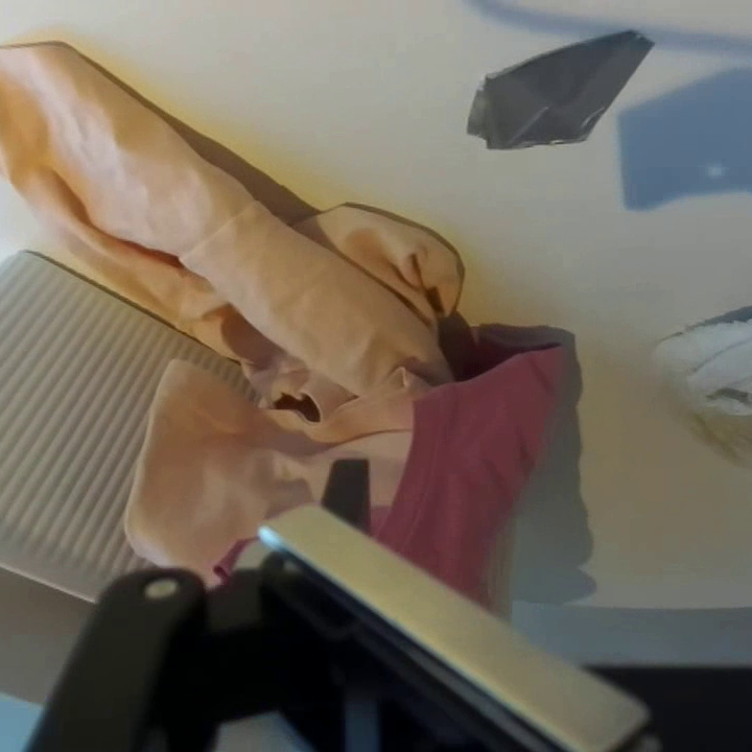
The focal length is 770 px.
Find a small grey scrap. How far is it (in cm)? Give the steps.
Location: (560, 92)
Edges: (467, 129), (633, 74)
Size in the image = sqrt((633 - 467)^2 + (129 - 74)^2) = 175 px
Physical size ≈ 6.6 cm
Distance from the camera = focal length * physical size / size in the image = 770 * 6.6 / 175 = 29.0 cm
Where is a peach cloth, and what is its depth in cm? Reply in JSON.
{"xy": [304, 281], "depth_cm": 32.8}
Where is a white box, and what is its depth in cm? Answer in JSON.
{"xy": [1, 419], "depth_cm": 36.6}
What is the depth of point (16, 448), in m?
0.364
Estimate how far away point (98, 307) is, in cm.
42.9
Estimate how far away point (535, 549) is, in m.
0.597
